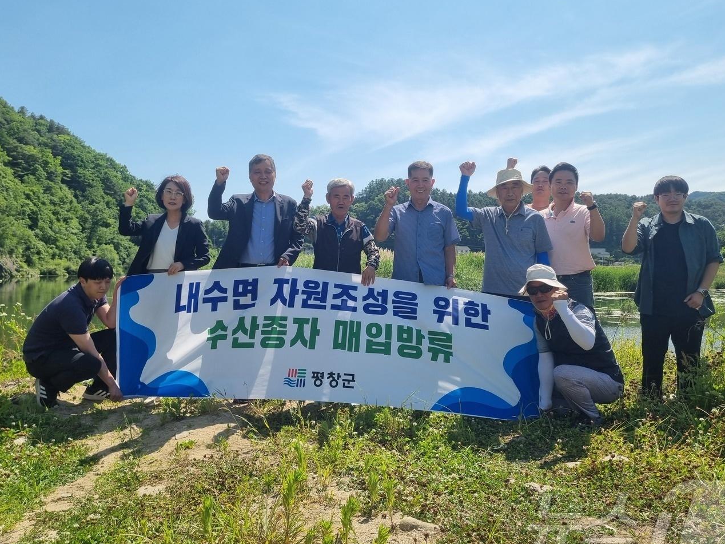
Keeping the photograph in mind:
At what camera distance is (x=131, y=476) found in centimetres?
276

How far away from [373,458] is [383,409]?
76cm

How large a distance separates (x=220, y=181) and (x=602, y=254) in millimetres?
56192

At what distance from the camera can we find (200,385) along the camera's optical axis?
3.90 m

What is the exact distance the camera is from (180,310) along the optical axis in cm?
417

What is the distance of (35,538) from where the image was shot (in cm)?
217

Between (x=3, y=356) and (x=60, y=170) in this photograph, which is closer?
(x=3, y=356)

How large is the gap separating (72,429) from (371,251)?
290 cm

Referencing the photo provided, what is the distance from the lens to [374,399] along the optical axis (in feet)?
12.8

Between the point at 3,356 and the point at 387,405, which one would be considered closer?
the point at 387,405

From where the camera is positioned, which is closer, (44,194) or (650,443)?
(650,443)

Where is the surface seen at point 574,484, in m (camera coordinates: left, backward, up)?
(-1.27, -2.76, -1.28)

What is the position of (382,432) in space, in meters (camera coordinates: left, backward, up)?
(-0.15, -3.44, -1.22)

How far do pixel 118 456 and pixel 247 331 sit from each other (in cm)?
137

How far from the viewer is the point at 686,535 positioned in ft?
7.51

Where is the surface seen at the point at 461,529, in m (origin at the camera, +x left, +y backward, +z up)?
(-0.49, -2.27, -1.28)

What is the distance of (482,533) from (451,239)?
2.64 metres

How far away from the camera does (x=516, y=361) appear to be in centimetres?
410

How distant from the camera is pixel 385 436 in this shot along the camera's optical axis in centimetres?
341

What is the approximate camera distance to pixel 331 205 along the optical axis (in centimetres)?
412

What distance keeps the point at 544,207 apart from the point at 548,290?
1504 millimetres

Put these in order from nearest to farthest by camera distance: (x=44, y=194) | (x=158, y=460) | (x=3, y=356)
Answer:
(x=158, y=460) < (x=3, y=356) < (x=44, y=194)

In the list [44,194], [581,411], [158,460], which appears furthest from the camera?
[44,194]
